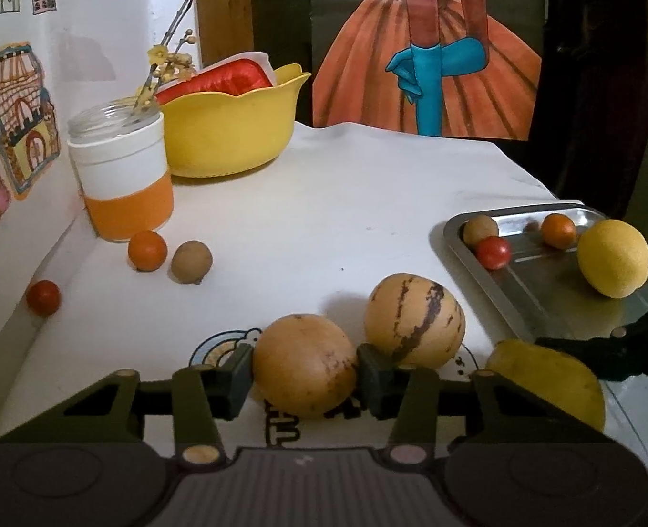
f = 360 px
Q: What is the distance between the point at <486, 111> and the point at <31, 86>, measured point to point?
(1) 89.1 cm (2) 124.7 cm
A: 1
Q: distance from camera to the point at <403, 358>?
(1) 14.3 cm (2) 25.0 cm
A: 1
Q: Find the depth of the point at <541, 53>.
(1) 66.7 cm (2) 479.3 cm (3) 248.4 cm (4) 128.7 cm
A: 1
